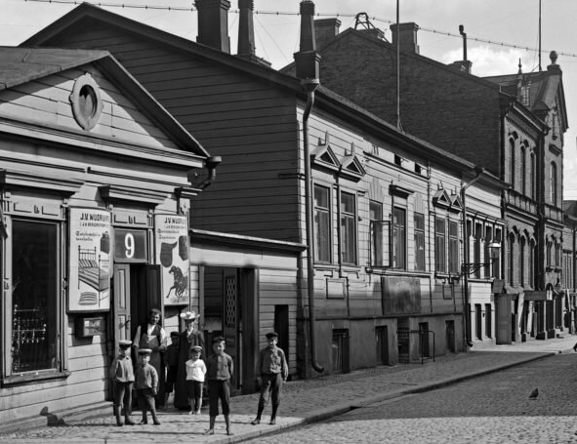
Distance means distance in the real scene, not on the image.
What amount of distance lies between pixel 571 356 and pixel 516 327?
10440mm

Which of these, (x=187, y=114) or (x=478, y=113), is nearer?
(x=187, y=114)

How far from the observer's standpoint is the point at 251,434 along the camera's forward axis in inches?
551

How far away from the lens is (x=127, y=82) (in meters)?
16.9

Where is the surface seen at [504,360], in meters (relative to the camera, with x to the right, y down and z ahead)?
(6.93, 4.45, 31.61)

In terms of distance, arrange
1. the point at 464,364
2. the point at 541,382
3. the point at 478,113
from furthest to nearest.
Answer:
the point at 478,113 > the point at 464,364 > the point at 541,382

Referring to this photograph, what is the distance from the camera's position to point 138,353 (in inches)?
587

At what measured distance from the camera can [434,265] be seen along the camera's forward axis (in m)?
34.6

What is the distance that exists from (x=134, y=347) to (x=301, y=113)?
9366 mm

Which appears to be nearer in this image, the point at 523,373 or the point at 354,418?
the point at 354,418

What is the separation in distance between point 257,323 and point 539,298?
30193 millimetres

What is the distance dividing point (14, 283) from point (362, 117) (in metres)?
14.8

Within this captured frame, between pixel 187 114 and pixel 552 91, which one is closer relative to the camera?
pixel 187 114

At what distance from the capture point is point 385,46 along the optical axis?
41.4m

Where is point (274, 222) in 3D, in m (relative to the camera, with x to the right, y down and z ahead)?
(-0.33, 0.02, 24.02)

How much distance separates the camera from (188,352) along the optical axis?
1702 centimetres

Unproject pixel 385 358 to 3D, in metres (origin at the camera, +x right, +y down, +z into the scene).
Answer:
(2.88, 4.07, 29.43)

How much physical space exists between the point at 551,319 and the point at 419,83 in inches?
699

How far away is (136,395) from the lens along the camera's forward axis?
16.7m

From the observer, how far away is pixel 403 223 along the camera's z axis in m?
31.7

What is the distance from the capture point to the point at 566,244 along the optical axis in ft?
202

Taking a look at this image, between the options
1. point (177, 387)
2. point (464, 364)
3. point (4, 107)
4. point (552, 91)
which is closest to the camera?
point (4, 107)

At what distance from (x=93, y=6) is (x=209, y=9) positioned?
3090 millimetres
